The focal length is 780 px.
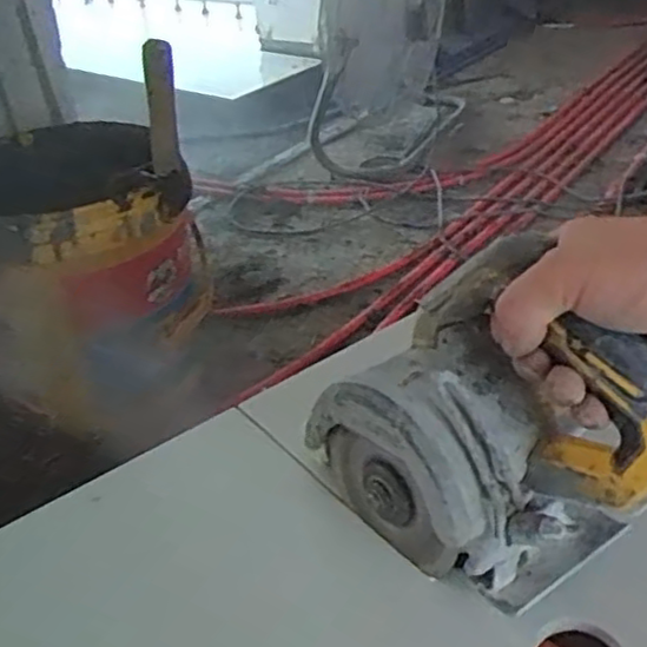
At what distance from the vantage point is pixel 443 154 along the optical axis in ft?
5.822

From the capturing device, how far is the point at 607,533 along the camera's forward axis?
16.54 inches

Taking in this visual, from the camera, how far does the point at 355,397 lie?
0.386 m

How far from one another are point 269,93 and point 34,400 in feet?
4.184

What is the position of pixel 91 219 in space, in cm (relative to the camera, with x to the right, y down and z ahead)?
(-24.3, -10.9, 81.0)

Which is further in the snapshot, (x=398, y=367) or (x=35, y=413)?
(x=35, y=413)

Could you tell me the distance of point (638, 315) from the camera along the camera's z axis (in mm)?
308

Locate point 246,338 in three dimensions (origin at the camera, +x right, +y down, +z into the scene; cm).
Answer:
(-11.3, 2.2, 114.9)

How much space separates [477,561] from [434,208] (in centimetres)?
121.1

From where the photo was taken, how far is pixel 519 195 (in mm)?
1541

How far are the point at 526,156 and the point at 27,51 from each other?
40.92 inches

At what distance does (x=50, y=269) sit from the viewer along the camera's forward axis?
0.866m

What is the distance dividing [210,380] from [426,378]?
72.9cm

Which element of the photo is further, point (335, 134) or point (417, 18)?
point (335, 134)

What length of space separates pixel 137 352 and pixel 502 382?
0.693 meters

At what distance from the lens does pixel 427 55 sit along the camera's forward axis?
195.6 centimetres

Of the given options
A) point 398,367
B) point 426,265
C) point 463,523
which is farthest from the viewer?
point 426,265

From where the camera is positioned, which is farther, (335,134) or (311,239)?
(335,134)

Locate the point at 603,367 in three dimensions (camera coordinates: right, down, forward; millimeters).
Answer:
(121, 19, 335)

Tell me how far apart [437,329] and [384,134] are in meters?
1.545

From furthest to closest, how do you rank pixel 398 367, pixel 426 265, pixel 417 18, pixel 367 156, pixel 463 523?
pixel 367 156, pixel 417 18, pixel 426 265, pixel 398 367, pixel 463 523

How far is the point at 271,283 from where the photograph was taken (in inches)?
52.67

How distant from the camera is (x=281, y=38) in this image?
2.347 meters
